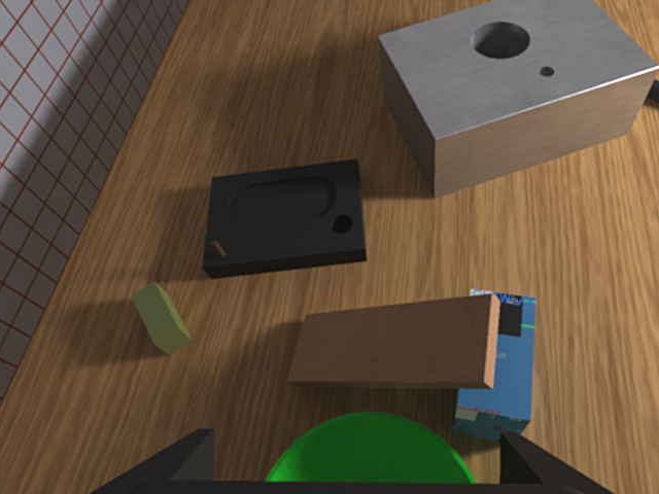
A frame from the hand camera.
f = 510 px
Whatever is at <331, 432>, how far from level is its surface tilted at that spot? About 66°
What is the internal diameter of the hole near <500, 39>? About 5.1 cm
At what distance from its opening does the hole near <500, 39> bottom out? About 3.5 cm
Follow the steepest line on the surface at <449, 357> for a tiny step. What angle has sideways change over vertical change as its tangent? About 59°
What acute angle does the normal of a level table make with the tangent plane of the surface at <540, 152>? About 0°
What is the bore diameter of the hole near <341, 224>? About 2.0 cm
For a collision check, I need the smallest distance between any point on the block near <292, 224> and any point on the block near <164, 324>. About 3.7 cm
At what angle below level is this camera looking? About 57°
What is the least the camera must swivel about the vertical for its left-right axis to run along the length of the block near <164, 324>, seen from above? About 58°
